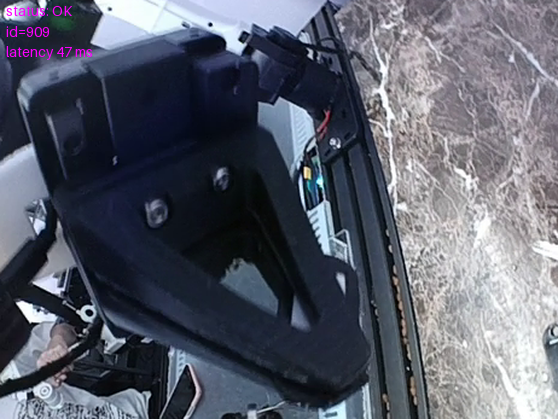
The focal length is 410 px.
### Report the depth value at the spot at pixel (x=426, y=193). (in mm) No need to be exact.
357mm.

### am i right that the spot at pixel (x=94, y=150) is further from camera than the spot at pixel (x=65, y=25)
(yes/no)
No.

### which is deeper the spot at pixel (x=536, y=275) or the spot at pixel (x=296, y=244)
The spot at pixel (x=536, y=275).

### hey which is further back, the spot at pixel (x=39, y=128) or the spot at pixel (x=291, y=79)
The spot at pixel (x=291, y=79).

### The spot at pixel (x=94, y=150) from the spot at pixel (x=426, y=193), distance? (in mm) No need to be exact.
313mm.

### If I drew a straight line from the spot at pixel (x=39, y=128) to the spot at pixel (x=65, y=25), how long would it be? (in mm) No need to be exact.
121mm.

